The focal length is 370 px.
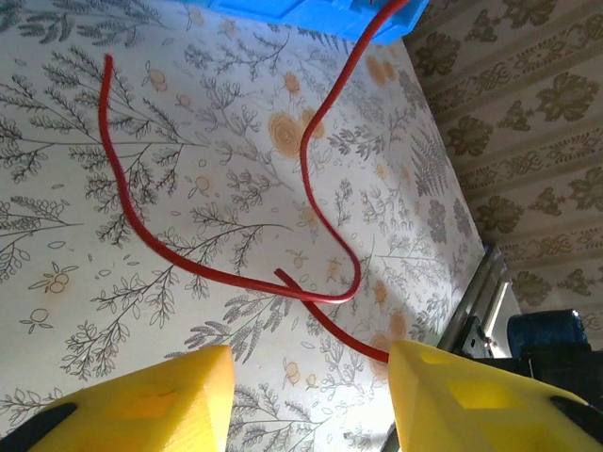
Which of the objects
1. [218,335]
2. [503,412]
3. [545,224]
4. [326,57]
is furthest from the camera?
[545,224]

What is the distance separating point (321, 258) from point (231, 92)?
14.0 cm

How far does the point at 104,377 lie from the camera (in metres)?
0.16

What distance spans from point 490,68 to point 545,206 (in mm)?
230

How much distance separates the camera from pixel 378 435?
0.939 feet

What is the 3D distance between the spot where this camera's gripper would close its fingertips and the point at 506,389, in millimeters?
45

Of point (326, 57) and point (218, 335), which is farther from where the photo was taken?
point (326, 57)

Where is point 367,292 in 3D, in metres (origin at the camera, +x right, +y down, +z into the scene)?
(0.056, 0.058, 0.323)

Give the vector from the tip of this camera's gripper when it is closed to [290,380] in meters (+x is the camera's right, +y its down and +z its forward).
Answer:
(-0.011, 0.066, 0.144)

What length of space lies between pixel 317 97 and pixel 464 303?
317 millimetres

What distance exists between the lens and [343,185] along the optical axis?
1.104ft

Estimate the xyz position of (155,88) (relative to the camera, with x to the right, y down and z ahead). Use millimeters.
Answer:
(-89, -82, 218)

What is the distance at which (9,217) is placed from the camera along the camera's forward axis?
15.2cm

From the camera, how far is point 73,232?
167mm

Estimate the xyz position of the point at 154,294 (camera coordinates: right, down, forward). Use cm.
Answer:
(-7.7, 3.5, 18.8)

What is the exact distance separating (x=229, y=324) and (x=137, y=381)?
0.477 ft

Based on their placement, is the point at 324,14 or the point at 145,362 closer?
the point at 145,362

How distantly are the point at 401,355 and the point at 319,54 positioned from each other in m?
0.34

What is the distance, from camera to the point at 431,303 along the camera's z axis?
404mm

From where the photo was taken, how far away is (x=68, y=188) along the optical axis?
17.0 cm

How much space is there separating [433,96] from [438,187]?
7.75 inches

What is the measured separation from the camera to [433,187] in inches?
19.25

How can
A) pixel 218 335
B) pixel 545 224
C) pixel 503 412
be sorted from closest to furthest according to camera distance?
pixel 503 412 < pixel 218 335 < pixel 545 224

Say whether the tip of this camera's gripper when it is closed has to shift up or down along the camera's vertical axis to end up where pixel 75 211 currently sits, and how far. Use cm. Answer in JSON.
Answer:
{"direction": "up", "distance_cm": 4.1}

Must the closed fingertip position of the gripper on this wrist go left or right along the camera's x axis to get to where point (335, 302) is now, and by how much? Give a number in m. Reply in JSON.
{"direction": "right", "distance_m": 0.022}

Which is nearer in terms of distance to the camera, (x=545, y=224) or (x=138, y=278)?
(x=138, y=278)

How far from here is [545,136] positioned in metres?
0.54
